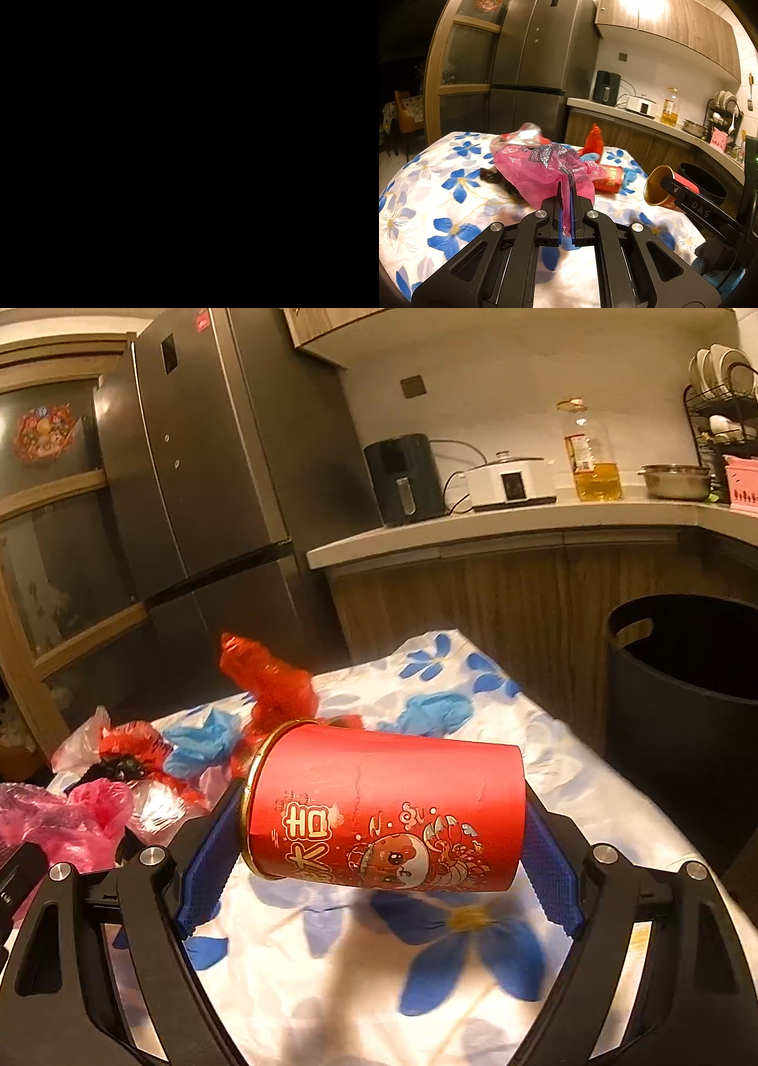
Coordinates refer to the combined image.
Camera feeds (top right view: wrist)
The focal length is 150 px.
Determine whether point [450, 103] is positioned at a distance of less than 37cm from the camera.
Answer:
No.
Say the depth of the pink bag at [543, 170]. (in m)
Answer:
About 0.112m.
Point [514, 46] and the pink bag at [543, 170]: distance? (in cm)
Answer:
About 115.8cm.
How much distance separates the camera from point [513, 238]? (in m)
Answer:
About 0.064m.
